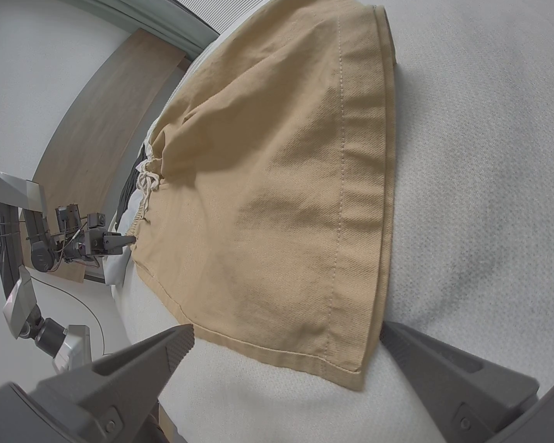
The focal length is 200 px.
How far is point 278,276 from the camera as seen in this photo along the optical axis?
101 millimetres

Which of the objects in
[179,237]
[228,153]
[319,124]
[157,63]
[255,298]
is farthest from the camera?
[157,63]

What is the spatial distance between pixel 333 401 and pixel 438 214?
0.091 m

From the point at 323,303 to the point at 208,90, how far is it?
11.39 inches

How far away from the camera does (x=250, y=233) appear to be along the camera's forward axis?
0.115 metres

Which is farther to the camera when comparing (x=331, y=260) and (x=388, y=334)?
(x=331, y=260)

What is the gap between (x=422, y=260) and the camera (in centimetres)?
6.4

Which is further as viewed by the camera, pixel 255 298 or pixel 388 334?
pixel 255 298

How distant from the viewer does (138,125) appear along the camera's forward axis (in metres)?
0.902

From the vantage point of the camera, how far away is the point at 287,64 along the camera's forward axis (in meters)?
0.108

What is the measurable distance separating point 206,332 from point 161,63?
59.75 inches

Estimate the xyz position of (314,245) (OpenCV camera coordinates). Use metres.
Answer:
(0.017, 0.011, 0.093)

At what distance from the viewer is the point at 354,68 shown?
74 mm

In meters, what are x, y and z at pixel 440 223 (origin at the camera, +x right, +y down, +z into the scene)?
(0.062, 0.000, 0.062)

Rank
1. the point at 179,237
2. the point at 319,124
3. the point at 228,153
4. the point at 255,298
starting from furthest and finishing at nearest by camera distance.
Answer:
the point at 179,237, the point at 228,153, the point at 255,298, the point at 319,124

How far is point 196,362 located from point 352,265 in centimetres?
15.2

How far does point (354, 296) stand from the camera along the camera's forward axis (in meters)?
0.078

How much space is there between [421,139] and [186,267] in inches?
8.53

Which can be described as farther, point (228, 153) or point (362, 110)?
point (228, 153)

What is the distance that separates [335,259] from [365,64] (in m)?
0.090

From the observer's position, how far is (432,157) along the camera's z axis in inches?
2.75

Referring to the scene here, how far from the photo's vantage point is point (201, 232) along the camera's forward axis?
0.629ft

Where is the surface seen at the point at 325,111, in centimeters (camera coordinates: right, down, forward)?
(2.2, -5.1, 8.4)
